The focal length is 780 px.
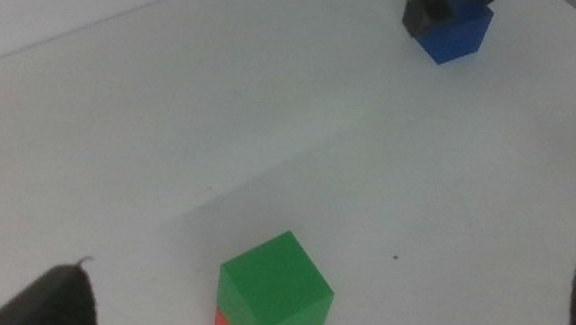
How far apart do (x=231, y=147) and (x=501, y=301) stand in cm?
25.4

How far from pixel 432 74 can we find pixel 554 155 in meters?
0.14

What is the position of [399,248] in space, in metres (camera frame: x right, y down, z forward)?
(0.088, 0.067, 0.615)

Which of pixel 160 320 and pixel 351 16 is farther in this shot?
pixel 351 16

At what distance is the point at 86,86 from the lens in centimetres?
70.2

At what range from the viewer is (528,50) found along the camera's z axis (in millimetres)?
768

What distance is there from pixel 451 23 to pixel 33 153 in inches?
15.05

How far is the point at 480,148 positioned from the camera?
68.4 centimetres

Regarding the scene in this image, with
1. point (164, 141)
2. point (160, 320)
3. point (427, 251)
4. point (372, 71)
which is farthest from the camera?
point (372, 71)

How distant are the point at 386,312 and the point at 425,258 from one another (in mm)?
58

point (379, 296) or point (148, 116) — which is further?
point (148, 116)

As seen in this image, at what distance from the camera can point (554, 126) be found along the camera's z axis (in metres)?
0.71

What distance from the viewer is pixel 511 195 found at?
65.4 centimetres

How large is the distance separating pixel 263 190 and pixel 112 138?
140mm

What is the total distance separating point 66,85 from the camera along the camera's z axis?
0.70m

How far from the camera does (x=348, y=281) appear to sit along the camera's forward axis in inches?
23.37

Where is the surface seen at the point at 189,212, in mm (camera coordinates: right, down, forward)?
(-79, 40, 631)

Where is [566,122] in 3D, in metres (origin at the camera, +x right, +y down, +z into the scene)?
(0.256, -0.036, 0.711)

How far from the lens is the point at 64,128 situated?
672 mm

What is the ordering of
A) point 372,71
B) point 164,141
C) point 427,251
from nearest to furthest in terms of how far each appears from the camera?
point 427,251
point 164,141
point 372,71

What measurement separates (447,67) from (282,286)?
0.38 m

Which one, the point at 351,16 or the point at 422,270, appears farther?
the point at 351,16

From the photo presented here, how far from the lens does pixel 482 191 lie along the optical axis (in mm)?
655
